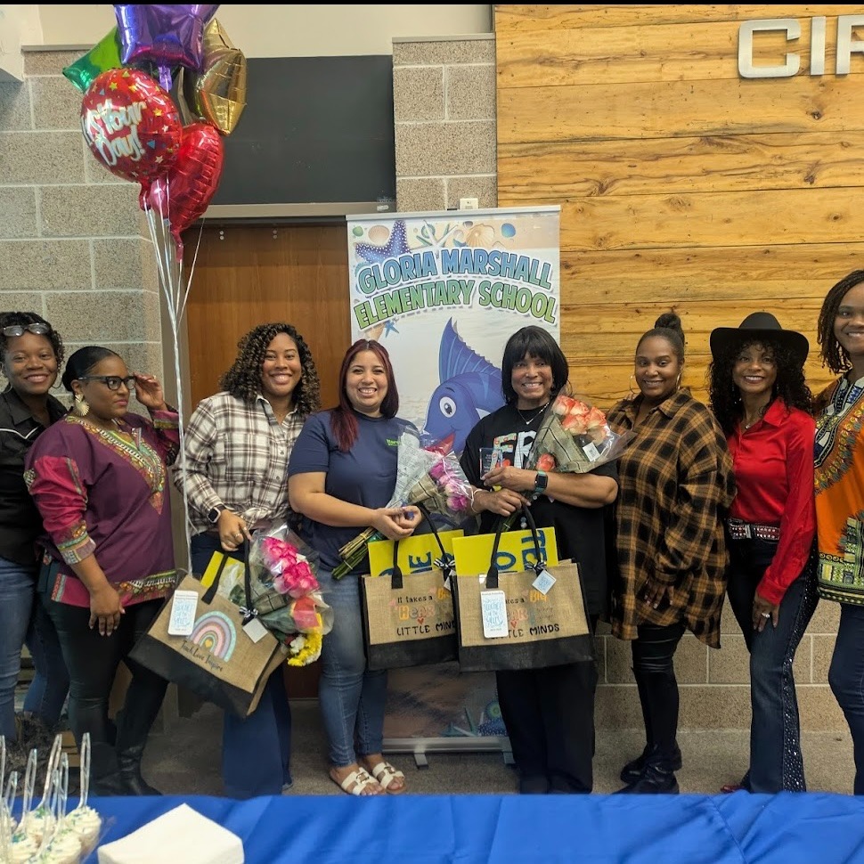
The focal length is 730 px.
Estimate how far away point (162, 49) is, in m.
2.250
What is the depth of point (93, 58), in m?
2.348
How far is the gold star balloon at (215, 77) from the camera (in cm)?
242.2
